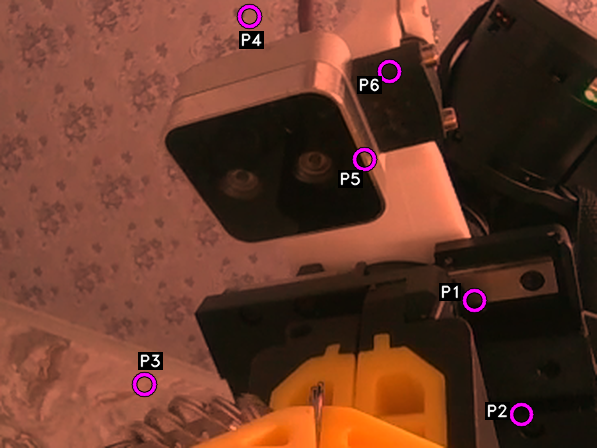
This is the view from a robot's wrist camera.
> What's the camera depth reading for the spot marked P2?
roughly 0.169 m
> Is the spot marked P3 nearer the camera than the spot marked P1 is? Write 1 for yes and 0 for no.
0
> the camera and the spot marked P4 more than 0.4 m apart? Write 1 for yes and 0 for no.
1
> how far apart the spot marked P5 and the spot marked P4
roughly 0.502 m
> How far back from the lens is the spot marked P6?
roughly 0.135 m
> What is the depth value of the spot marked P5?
roughly 0.140 m
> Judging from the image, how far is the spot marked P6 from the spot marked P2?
roughly 0.098 m
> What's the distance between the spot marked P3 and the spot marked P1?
roughly 0.621 m
